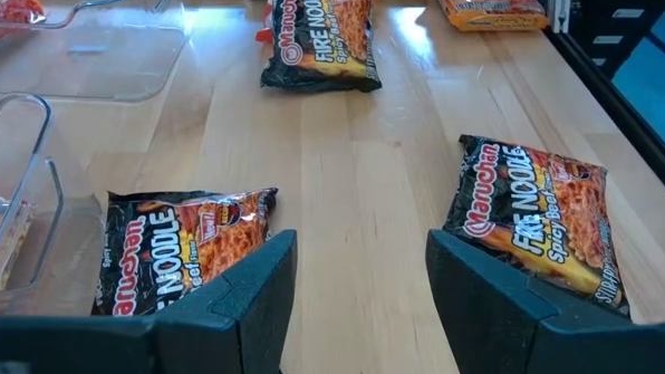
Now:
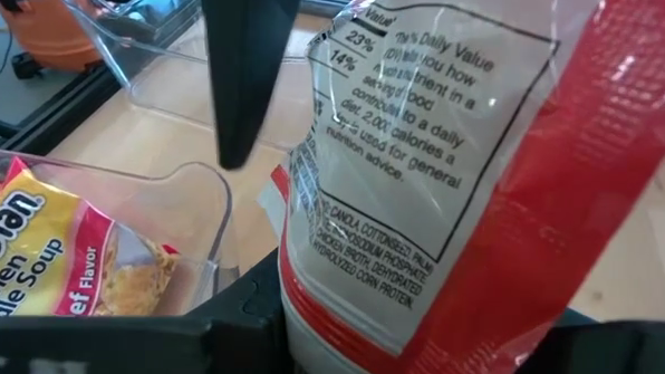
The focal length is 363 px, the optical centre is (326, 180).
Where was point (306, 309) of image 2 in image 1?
moved
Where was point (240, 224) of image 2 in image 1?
[97, 172]
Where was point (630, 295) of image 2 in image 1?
[418, 137]
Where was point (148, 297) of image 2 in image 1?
[9, 239]
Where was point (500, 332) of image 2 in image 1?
on the gripper
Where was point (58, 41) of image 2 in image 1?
out of view
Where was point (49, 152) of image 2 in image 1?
out of view
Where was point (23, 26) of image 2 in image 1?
out of view
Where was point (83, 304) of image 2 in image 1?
out of view
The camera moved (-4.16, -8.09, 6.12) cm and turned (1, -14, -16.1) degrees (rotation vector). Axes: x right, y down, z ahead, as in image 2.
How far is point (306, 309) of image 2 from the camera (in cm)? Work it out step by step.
Match in image 1: it moved, so can't triangulate
Depth by eye ~ 6.6 cm
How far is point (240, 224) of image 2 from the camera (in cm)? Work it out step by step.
Match in image 1: (97, 172)
Lens distortion: small
Without the rotation = (97, 172) rotated by (-1, 14, 16.1) degrees = (214, 134)
Parallax in y = 134 - 224 = -90 px
Pixels from centre = 134 - 180 = -46 px
Depth = (focal length * move down - pixels from centre * move ahead) / parallax = (363 * (-8.09) - (-46) * 6.12) / (-90) = (-2936.67 - (-281.52)) / (-90) = -2655.15 / (-90) = 29.5 cm
